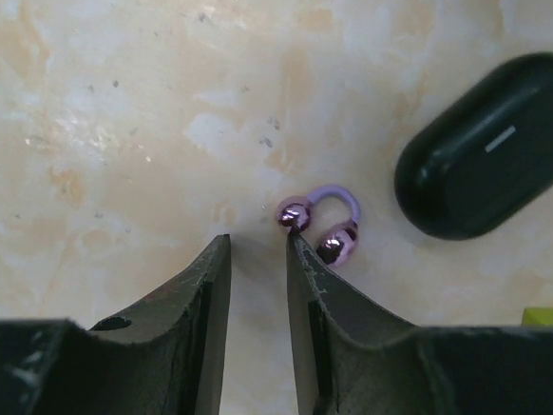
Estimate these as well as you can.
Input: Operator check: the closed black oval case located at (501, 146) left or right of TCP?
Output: right
